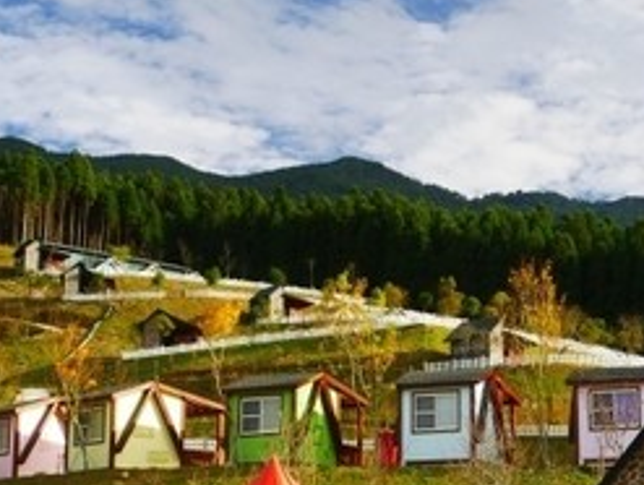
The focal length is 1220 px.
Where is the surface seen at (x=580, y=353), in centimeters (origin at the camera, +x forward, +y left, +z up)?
(6364, -1371, -589)

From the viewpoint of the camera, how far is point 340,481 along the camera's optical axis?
37.8 meters

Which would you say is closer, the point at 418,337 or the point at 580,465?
the point at 580,465

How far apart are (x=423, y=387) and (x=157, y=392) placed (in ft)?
34.5

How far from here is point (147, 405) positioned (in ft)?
154

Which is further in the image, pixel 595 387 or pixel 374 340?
pixel 374 340

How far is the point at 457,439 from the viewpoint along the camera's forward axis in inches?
1690

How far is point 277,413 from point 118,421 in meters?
5.91

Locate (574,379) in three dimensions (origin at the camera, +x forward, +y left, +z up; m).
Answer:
(42.64, -9.00, -4.88)

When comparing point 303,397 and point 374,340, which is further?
point 374,340

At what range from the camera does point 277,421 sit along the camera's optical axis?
44.8 metres

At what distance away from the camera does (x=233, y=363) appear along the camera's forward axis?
2657 inches

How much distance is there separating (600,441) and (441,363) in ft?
68.8

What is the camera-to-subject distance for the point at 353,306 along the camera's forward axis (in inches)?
2579

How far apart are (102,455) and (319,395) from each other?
324 inches

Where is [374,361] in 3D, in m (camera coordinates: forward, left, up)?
(59.63, -2.57, -5.83)

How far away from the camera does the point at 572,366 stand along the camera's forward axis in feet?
197

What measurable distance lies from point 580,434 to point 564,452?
234 centimetres

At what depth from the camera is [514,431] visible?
148ft

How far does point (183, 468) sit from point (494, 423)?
1094 centimetres

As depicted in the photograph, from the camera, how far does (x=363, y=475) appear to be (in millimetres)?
38279
